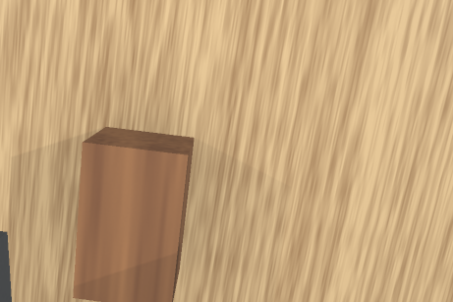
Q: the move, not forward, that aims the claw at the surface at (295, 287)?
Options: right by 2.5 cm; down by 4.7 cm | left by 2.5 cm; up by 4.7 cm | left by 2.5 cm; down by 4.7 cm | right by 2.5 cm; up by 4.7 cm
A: right by 2.5 cm; down by 4.7 cm
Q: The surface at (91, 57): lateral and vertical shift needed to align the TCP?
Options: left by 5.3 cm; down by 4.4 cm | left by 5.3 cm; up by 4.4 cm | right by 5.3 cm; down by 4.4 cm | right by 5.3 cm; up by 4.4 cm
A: left by 5.3 cm; up by 4.4 cm
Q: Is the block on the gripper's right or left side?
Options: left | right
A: left
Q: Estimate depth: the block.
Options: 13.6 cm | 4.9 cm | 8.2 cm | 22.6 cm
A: 13.6 cm
